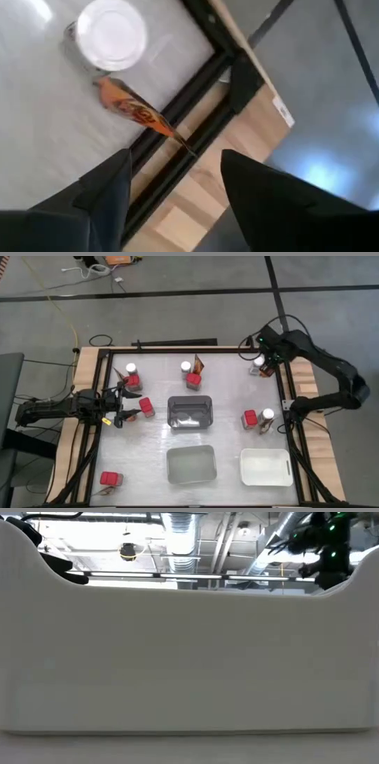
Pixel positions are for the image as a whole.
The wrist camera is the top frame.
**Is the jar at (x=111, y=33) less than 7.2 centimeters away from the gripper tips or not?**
No

